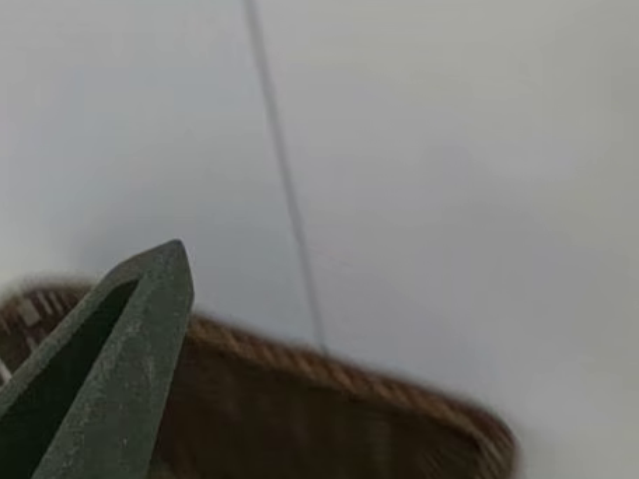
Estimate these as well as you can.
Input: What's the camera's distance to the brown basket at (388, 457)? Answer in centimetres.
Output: 42.0 centimetres
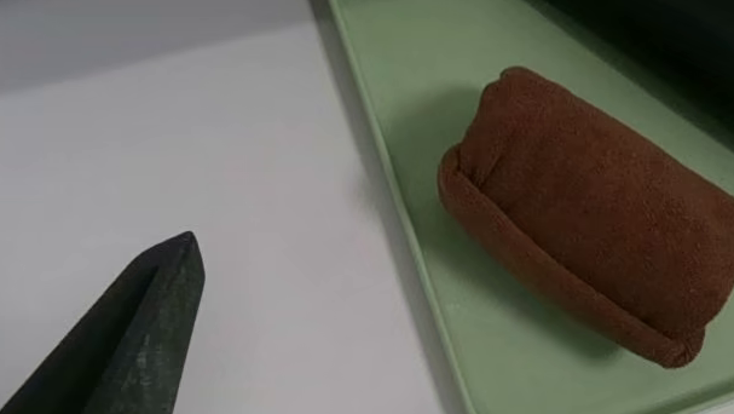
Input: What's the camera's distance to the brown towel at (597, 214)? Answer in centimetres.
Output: 28.0 centimetres
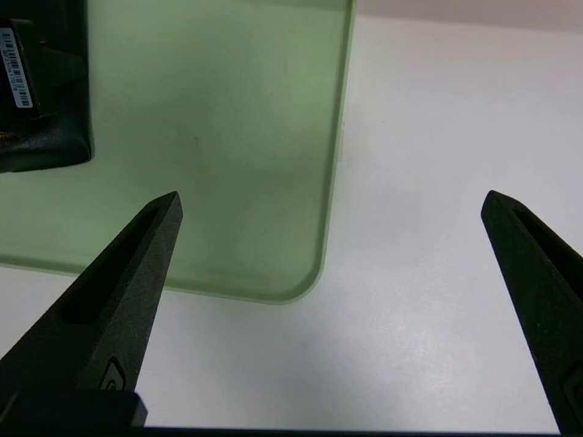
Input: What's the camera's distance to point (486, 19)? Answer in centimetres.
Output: 30.2 centimetres
